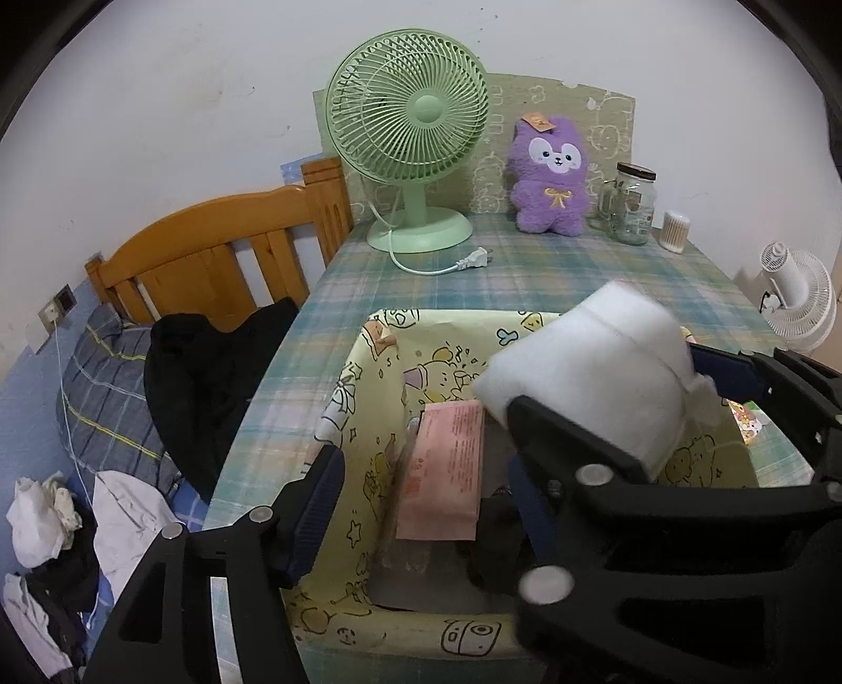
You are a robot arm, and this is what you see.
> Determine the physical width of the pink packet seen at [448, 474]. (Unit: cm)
~4.0 centimeters
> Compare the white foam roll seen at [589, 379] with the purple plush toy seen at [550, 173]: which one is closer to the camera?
The white foam roll
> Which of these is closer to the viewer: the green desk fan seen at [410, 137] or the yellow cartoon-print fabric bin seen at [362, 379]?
The yellow cartoon-print fabric bin
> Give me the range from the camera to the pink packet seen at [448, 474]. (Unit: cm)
~15.9 centimeters
